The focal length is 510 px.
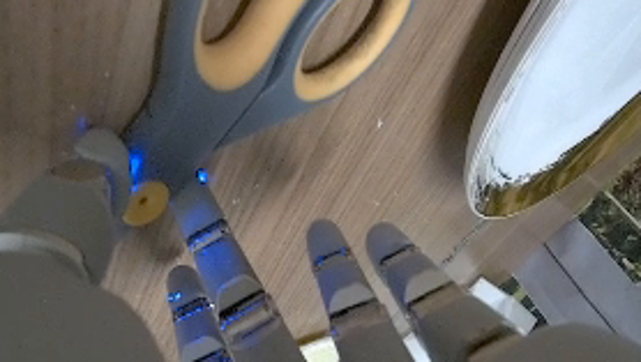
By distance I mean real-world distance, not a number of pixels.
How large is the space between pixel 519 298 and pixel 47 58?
69.6 cm

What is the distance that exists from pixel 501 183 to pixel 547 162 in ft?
0.173

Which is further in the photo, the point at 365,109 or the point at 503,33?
the point at 503,33

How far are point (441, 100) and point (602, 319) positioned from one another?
497 millimetres

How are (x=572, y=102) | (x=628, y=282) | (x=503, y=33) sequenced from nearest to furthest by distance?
(x=503, y=33) < (x=572, y=102) < (x=628, y=282)

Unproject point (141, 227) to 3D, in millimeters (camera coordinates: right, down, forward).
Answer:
(-65, 15, 178)

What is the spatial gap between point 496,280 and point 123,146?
0.616 metres

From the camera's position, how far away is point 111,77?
13.6 cm

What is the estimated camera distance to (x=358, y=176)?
0.264 meters

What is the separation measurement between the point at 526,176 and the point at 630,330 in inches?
14.87

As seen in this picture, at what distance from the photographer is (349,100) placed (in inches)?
8.49

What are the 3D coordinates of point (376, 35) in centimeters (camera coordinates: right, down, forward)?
(1.6, -4.2, 18.4)

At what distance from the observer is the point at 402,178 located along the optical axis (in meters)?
0.298

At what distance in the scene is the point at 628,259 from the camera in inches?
24.72

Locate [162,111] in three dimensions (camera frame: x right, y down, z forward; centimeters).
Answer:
(-4.5, -1.8, 14.4)

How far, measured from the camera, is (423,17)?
0.211 metres

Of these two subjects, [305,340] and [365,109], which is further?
[305,340]

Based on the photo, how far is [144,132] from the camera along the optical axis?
14.8 cm

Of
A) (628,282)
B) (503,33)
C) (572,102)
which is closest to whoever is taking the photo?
(503,33)

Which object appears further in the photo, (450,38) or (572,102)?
(572,102)

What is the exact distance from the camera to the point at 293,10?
0.482 feet

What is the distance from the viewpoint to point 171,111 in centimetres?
14.4
